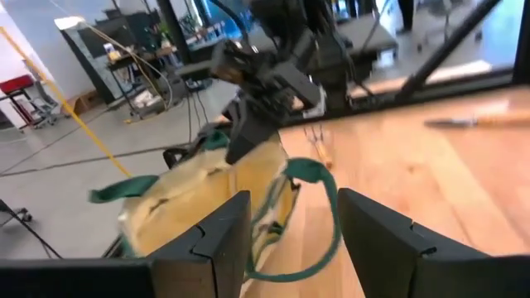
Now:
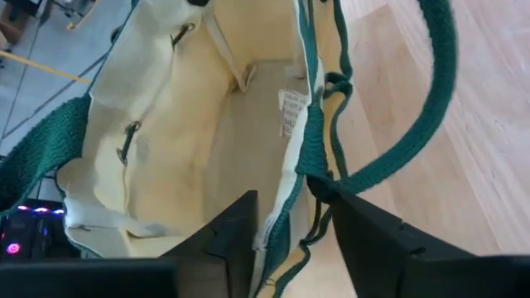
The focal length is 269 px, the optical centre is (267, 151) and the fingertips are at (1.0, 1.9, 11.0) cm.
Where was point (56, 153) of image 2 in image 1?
[134, 190]
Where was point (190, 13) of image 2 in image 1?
[223, 165]
